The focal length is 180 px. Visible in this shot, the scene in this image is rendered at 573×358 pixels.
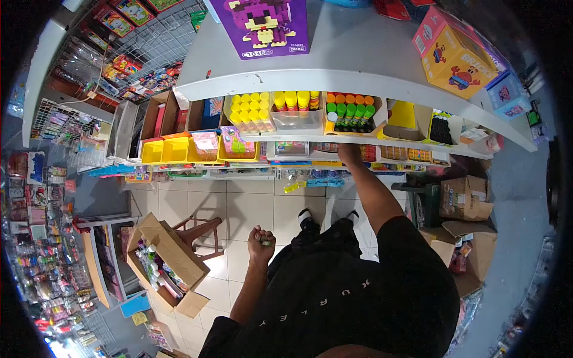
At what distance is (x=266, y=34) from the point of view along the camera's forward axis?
135mm

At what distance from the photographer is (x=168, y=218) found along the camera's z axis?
1551 millimetres

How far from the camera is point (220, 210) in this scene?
146.2 centimetres

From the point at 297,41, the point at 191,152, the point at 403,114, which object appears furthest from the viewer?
the point at 191,152

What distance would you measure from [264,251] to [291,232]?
2.676 ft

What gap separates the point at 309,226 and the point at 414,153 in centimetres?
91.1

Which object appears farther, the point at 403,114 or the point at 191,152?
the point at 191,152

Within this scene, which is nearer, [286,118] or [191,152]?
[286,118]

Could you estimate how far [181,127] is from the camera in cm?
79.6

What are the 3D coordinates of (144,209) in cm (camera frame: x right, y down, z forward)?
(-151.7, 30.0, 163.1)

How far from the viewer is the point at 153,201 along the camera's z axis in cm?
159.6

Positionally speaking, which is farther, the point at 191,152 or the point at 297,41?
the point at 191,152

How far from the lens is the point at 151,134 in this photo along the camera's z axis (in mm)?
752

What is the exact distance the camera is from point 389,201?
1.305ft

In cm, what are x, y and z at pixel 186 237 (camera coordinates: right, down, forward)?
(-62.9, 36.7, 107.4)

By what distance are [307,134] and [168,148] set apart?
721 mm

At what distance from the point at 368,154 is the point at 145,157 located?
105.0 cm

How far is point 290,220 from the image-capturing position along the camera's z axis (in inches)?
55.11

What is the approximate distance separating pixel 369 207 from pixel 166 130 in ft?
3.036

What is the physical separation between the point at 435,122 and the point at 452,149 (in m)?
0.100

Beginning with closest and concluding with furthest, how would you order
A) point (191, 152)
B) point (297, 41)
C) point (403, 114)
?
point (297, 41) → point (403, 114) → point (191, 152)

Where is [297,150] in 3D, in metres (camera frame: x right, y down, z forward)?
(0.062, -0.119, 0.683)

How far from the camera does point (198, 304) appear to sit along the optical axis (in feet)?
2.502
